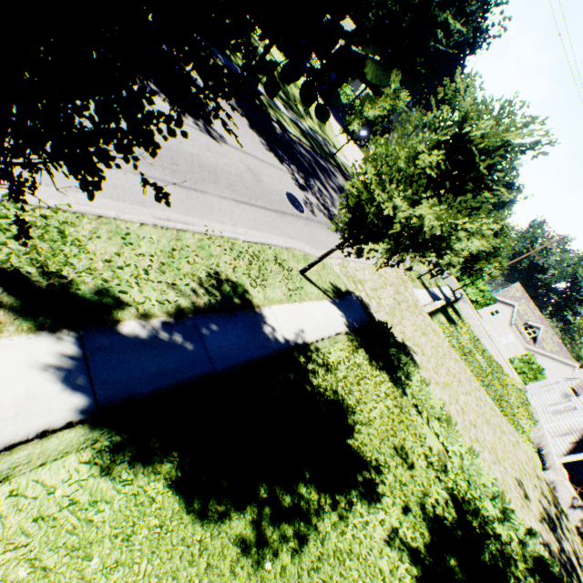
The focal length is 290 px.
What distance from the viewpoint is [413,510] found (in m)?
6.26

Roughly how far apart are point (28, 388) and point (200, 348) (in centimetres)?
225

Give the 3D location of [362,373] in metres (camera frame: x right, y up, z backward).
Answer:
(2.05, -2.37, -8.47)

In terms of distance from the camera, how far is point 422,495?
6891 millimetres

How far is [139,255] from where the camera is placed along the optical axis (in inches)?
197

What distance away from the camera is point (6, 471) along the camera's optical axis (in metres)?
2.73

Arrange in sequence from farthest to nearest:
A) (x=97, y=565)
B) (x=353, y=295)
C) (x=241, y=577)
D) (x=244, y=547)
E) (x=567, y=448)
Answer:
1. (x=567, y=448)
2. (x=353, y=295)
3. (x=244, y=547)
4. (x=241, y=577)
5. (x=97, y=565)

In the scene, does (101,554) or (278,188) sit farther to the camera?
(278,188)

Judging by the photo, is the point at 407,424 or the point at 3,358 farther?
the point at 407,424

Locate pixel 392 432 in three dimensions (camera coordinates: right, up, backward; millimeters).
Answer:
(2702, -3778, -7824)

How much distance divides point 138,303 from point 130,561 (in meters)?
3.09

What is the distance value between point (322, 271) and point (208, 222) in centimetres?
457

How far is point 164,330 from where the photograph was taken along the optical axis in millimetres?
4652

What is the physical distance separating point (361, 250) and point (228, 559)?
6481 millimetres

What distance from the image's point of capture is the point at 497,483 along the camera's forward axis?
10750 millimetres

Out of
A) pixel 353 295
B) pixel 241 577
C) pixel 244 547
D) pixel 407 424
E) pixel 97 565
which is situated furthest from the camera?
pixel 353 295

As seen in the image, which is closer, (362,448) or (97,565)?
(97,565)

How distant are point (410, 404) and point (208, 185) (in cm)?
929

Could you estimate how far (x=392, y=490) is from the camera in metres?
6.31

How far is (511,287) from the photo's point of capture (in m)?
55.5

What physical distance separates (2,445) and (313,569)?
4.22 metres

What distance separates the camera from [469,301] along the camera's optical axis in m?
49.5

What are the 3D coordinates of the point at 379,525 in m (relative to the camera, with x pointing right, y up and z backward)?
(1.66, -4.41, -5.50)
